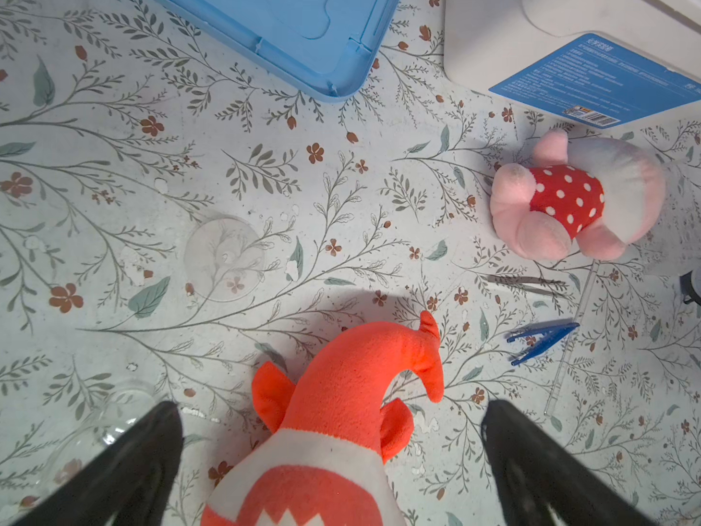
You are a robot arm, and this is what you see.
you're the gripper. is the white bin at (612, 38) less than 20 inches from your fingertips? Yes or no? -> Yes
